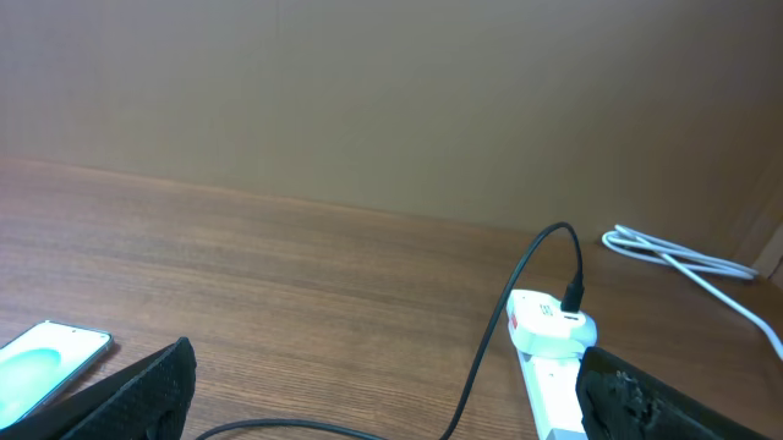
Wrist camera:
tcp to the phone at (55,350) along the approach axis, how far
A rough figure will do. 6 in.
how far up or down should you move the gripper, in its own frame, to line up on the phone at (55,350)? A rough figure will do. 6 in down.
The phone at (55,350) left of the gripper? Yes.
